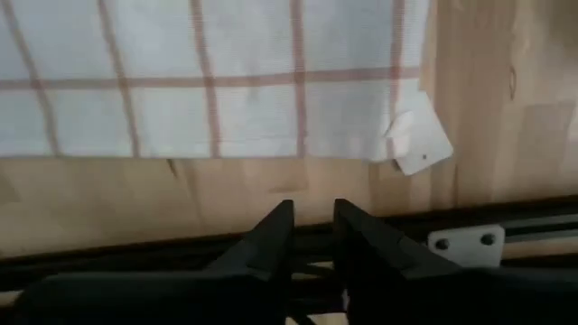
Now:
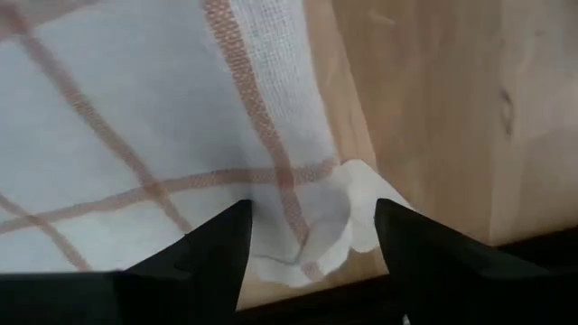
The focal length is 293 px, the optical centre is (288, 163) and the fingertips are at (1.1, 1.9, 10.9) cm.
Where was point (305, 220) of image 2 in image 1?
[395, 109]
